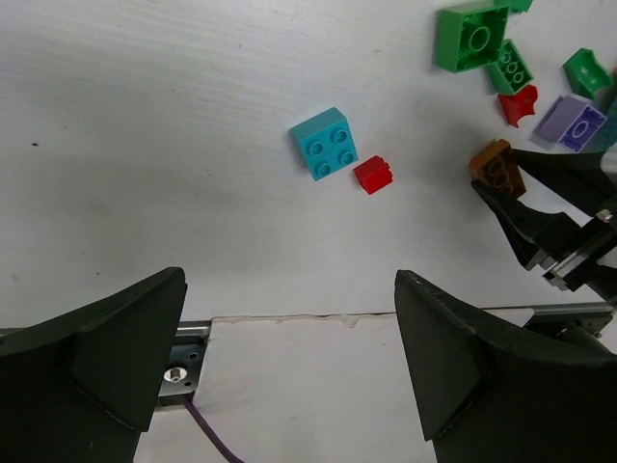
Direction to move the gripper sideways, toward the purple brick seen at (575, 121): right.
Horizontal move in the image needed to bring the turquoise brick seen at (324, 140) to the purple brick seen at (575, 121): right.
